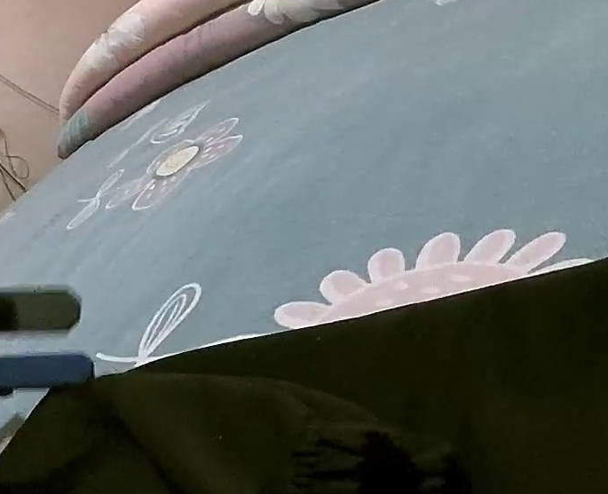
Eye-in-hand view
what's the gap in depth from the surface at (493, 89) to the surface at (390, 7)
Tell me briefly.
Approximately 432 millimeters.
what's the gap in depth from the surface at (106, 448) to the surface at (472, 139)
Tell me briefly.
Approximately 119 millimeters.
what's the gap in depth from the surface at (424, 311) to the surface at (27, 56)
Tell me briefly.
Approximately 1739 millimeters.
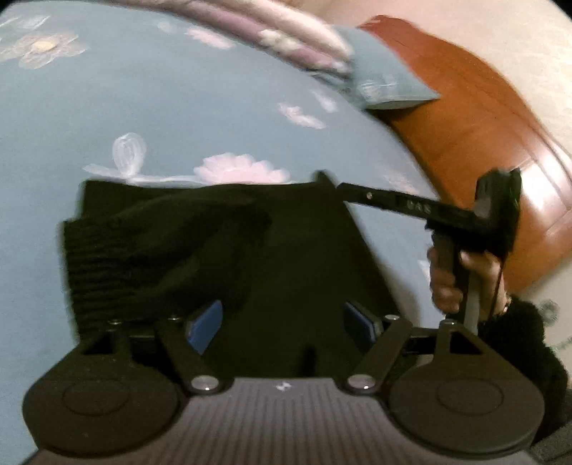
what's the gap in depth from the surface at (215, 162) to the surface at (453, 113)
Tell me briefly.
Approximately 582 millimeters.
what's the gap in depth from the surface at (117, 147) to the surface at (178, 134)
Tell me briefly.
Approximately 64 millimeters.
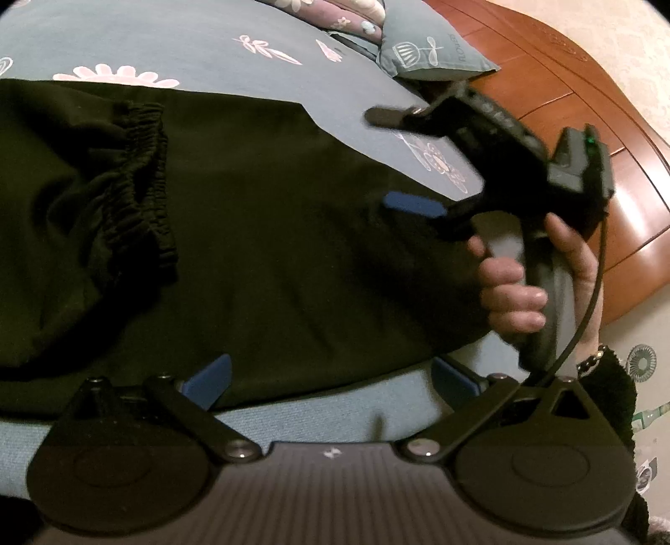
what's the gap in depth from the surface at (311, 294) to the surface at (383, 198)
Tell me briefly.
Approximately 98 millimeters.
what's the gap in depth from the surface at (122, 118) to the surface at (522, 84)
Tell me briefly.
Approximately 591 millimeters.
